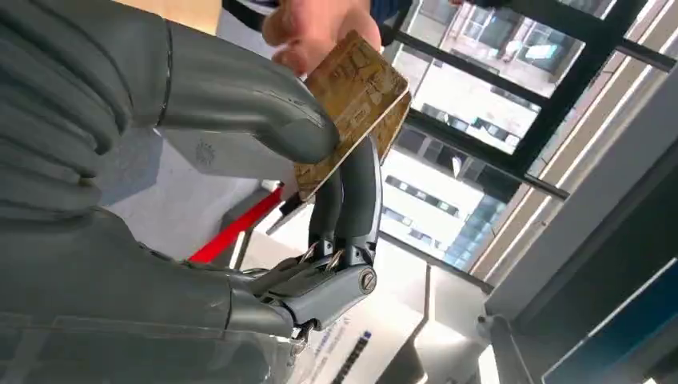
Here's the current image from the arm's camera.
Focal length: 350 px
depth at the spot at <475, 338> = 2.66 meters.
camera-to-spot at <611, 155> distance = 2.25 meters.
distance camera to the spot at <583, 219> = 2.46 meters.
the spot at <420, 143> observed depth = 3.83 meters.
